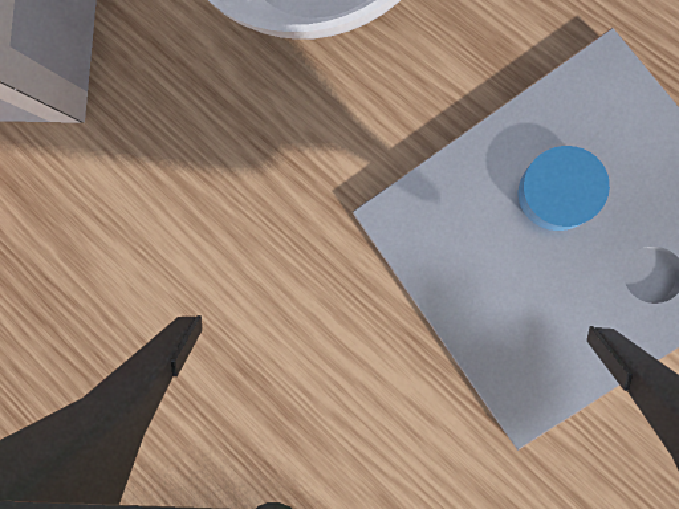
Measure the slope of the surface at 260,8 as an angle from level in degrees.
about 44°
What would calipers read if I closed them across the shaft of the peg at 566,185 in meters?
about 0.025 metres
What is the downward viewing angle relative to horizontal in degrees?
about 80°
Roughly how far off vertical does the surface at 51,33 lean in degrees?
about 0°
